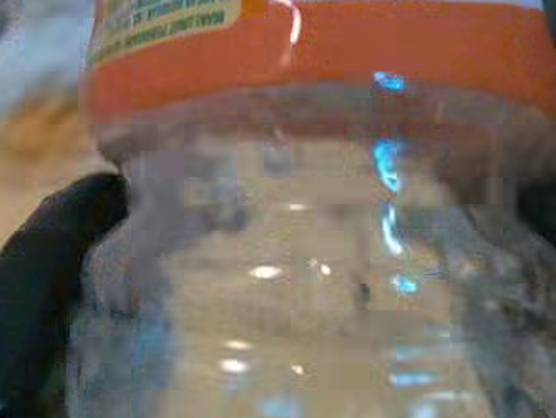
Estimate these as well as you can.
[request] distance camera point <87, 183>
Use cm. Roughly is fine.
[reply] 9 cm
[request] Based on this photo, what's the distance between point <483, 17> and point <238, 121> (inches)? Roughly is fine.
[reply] 1 in
